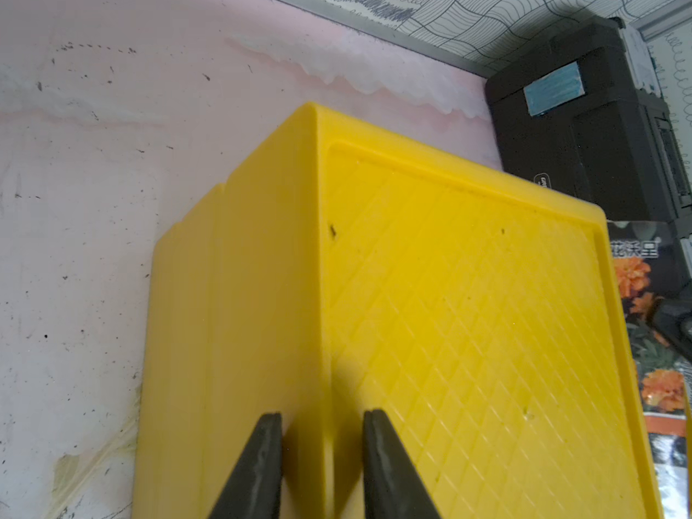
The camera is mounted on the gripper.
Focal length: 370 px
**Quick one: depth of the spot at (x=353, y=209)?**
10.0 cm

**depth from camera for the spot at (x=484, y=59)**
60.4 cm

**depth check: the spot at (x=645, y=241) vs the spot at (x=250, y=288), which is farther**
The spot at (x=645, y=241)

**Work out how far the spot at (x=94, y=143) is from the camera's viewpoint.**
25.4 cm

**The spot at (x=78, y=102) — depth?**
25.1 cm

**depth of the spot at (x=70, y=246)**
23.9 cm

